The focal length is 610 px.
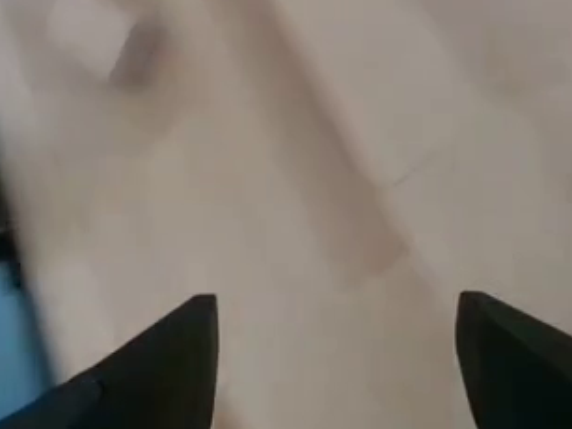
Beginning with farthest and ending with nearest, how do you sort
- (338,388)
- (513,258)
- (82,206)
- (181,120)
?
(82,206) > (181,120) > (338,388) > (513,258)

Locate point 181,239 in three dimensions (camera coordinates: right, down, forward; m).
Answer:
(-0.042, 0.010, 0.243)

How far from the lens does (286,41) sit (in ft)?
0.724

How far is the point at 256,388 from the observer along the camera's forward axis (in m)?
0.216

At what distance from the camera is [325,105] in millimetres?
209

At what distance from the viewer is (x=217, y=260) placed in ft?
0.759

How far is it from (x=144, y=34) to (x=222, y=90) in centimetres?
5.1

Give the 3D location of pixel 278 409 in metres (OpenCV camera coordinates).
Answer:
(-0.003, 0.068, 0.209)

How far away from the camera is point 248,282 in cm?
22.1

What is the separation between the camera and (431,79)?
0.187 m

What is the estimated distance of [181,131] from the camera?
24.8 centimetres

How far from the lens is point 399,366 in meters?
0.185

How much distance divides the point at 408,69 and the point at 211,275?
10.5cm

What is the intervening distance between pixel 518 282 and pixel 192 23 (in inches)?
6.47

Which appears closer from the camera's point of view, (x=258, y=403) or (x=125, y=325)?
(x=258, y=403)

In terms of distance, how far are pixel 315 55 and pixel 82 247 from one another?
14.5 centimetres

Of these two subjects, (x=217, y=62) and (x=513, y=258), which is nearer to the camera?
(x=513, y=258)

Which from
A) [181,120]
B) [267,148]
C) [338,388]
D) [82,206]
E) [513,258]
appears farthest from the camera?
[82,206]

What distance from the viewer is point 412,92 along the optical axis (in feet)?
0.623

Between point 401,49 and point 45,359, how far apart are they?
0.219m

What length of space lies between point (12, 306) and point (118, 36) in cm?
15.3

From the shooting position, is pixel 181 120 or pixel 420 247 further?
pixel 181 120

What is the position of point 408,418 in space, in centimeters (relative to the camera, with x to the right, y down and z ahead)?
(3.7, 6.1, 18.1)
